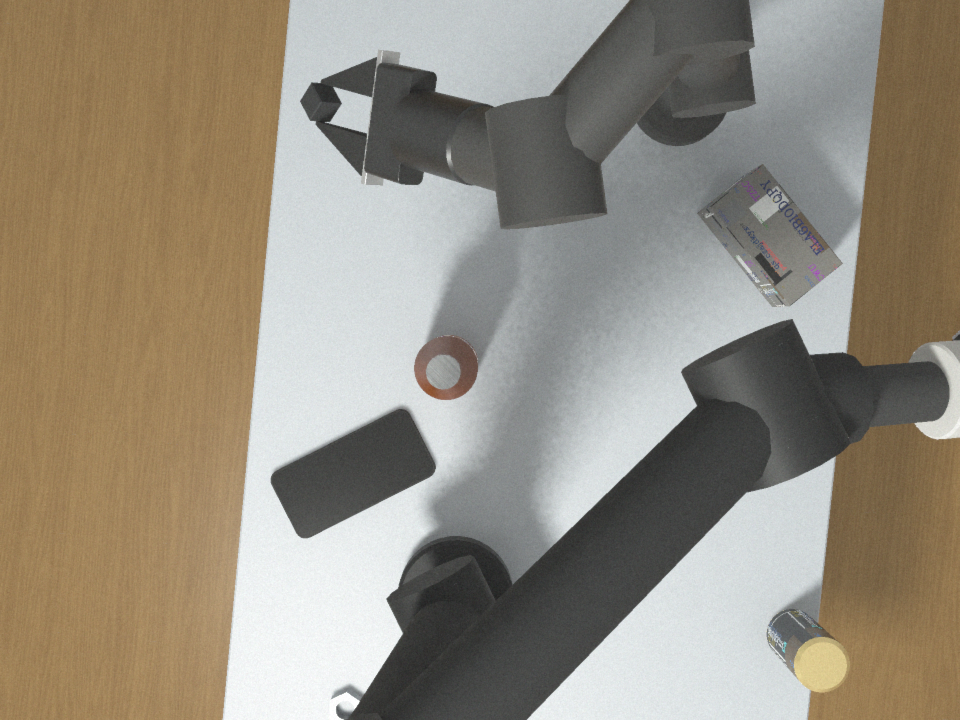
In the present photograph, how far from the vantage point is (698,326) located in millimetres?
1417

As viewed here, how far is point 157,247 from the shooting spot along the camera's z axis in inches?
82.96

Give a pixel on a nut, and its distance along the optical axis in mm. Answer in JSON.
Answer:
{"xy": [339, 698], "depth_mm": 1412}

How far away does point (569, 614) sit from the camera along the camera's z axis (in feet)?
2.915

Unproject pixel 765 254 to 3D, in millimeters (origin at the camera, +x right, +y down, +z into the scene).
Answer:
(279, -103, 1333)

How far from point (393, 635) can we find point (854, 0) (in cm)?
81.3

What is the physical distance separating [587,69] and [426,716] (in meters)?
0.437

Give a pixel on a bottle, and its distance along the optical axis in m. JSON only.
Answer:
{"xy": [446, 367], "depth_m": 1.188}

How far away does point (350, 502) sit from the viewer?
141.5 cm

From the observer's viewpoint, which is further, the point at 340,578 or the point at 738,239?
the point at 340,578

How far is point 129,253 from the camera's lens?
6.914ft

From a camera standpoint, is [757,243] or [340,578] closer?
[757,243]

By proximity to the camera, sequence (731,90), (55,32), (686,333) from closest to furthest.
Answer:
(731,90), (686,333), (55,32)

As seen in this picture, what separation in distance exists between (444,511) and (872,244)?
99.6cm

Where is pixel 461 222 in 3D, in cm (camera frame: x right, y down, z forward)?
(-1.9, -14.2, 141.4)

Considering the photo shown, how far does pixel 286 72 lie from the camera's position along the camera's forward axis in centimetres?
141.0

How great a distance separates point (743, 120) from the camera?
55.55 inches

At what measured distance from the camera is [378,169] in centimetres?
107.7

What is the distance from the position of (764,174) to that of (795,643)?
1.492 feet
